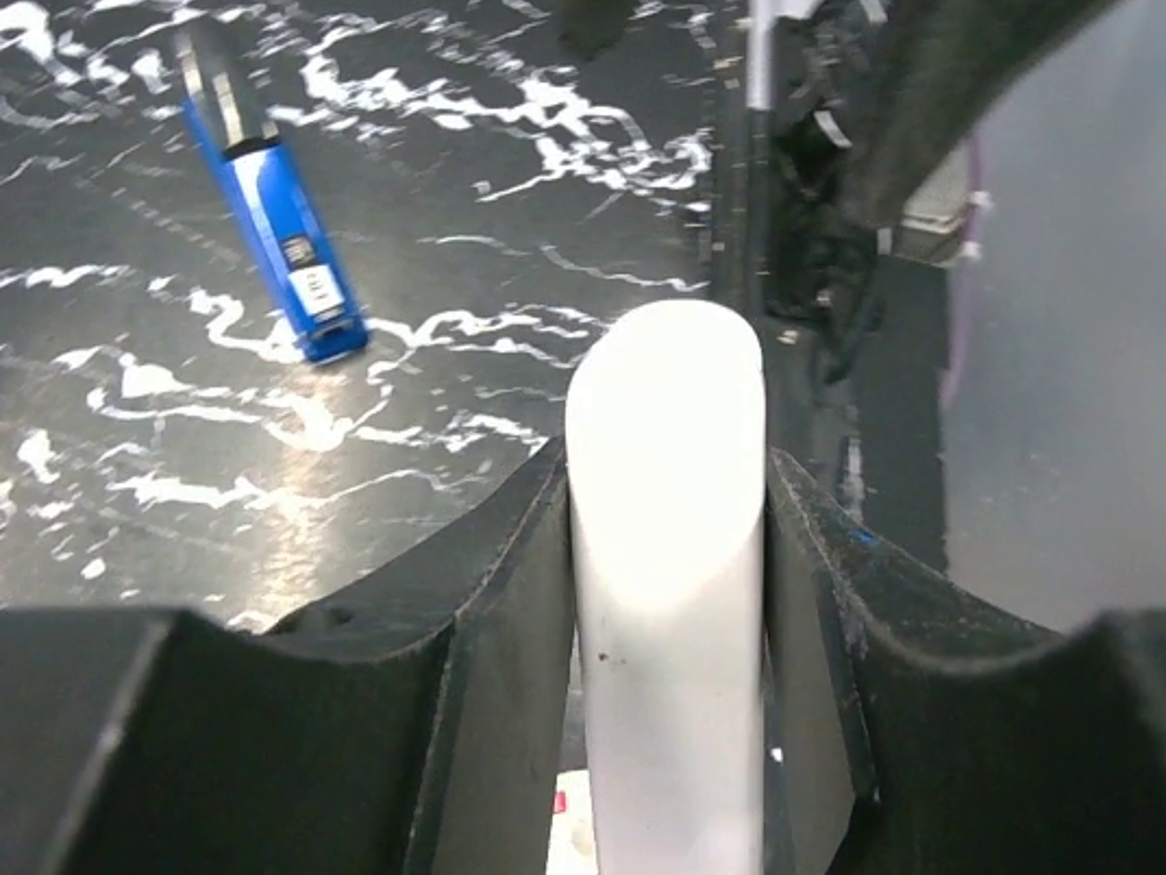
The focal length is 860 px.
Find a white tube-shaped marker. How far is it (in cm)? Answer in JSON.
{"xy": [664, 405], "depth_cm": 11.7}
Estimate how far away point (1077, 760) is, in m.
0.04
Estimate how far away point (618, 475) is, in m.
0.12
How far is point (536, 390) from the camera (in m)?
0.42
